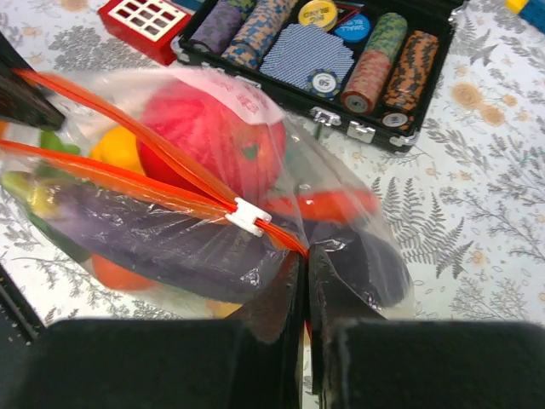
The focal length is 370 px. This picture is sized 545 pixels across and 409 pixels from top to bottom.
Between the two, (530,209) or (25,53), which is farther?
(25,53)

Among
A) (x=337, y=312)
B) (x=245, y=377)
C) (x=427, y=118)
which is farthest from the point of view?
(x=427, y=118)

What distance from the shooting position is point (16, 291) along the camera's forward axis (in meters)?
0.371

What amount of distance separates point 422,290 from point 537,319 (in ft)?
0.403

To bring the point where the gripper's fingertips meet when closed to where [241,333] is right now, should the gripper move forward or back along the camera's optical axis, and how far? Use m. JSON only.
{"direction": "back", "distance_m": 0.113}

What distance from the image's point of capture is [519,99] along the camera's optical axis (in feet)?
1.477

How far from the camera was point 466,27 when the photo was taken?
1.627 ft

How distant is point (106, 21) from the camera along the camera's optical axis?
469 mm

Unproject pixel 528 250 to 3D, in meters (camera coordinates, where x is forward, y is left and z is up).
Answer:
(0.375, -0.281, -0.051)

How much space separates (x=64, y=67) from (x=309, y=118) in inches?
11.88

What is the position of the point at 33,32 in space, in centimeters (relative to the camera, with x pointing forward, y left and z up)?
(49.0, 29.6, 21.4)

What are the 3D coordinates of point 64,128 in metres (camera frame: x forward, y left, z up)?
(0.218, 0.116, 0.043)

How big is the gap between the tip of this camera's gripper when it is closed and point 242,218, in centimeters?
3.0

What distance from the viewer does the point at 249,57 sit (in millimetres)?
422

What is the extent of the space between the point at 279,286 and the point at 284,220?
0.058 m

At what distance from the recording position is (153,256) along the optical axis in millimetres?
164

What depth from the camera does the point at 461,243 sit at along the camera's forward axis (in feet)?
1.247

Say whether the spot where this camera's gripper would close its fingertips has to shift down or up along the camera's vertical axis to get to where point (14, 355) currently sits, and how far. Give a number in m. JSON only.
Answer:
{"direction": "down", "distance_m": 0.115}

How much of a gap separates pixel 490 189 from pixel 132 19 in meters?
0.467

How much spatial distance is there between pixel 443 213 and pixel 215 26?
336 millimetres

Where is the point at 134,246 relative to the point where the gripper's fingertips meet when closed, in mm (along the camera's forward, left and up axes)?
(18, 74, 2)

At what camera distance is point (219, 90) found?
7.16 inches

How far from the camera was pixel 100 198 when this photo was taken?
0.574 feet

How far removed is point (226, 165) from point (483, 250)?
33.1 centimetres

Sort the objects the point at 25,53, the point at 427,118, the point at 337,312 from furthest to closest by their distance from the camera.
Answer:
the point at 25,53
the point at 427,118
the point at 337,312

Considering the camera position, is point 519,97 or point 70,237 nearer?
point 70,237

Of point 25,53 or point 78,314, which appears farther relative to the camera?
point 25,53
